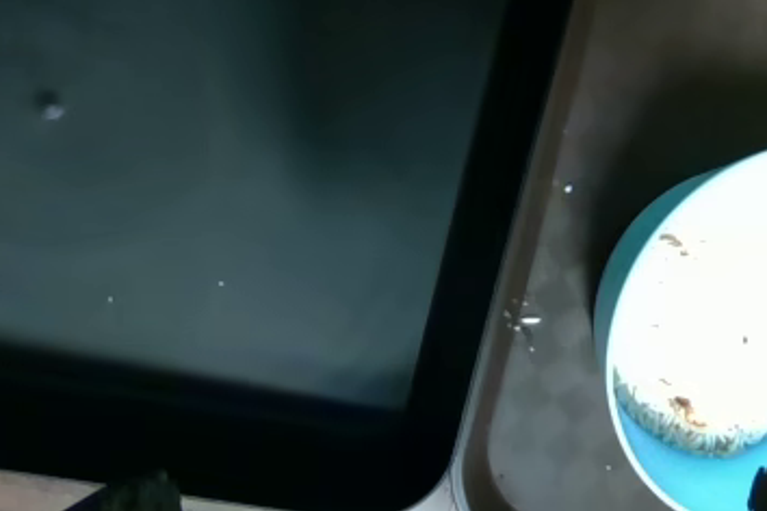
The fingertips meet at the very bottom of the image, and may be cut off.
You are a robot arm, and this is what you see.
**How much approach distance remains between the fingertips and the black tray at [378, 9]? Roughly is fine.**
15 cm

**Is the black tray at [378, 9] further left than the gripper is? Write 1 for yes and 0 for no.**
1

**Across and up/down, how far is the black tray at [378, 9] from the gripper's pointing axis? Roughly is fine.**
3 cm left, then 4 cm up

